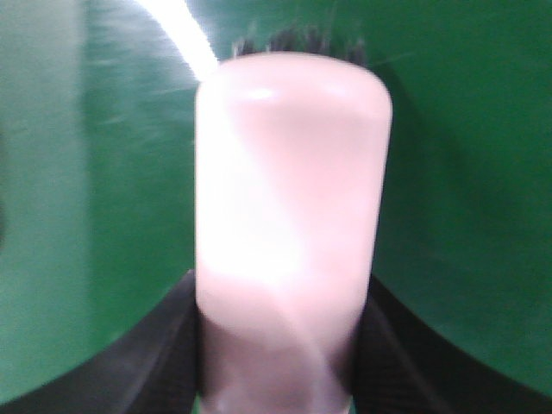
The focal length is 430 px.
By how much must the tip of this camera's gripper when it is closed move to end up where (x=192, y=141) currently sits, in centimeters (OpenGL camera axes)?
(-3.0, 4.9, -3.4)

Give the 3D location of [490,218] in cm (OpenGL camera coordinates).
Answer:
(7.7, -0.9, -15.4)

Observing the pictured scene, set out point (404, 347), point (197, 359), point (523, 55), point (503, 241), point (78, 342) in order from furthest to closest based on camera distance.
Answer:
point (78, 342)
point (503, 241)
point (523, 55)
point (197, 359)
point (404, 347)

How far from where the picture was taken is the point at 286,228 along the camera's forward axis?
94 mm

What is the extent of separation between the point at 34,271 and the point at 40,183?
0.130 feet

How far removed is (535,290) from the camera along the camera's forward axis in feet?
0.532

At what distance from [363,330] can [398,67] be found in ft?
0.279

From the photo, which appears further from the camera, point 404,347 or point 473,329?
point 473,329

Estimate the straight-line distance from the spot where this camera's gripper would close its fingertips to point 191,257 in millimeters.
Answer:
60

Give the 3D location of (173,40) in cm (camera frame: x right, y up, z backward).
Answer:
(-3.4, 5.2, -14.5)

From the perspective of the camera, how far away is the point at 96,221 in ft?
0.553

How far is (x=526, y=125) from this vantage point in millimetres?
143

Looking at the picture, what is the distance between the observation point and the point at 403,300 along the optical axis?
0.168 meters

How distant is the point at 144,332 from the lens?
0.086 m

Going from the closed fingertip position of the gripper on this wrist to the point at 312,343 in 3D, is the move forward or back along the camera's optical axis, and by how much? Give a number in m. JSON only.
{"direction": "back", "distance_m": 0.021}

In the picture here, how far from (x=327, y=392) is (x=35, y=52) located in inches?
5.65

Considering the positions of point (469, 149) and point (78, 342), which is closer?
point (469, 149)

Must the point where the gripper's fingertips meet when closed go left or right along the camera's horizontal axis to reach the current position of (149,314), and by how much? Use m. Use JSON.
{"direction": "left", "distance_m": 0.028}

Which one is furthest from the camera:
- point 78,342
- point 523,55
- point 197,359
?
point 78,342

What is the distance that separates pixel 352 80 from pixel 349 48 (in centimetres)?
5.6

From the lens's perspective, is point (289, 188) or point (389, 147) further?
point (389, 147)

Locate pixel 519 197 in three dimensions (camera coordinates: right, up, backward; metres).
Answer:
(0.085, -0.001, -0.151)

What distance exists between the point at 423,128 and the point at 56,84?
0.129 m

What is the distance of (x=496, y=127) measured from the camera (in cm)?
14.4

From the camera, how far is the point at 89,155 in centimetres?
16.0

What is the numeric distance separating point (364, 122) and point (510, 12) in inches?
3.12

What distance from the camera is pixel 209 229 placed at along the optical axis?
98 mm
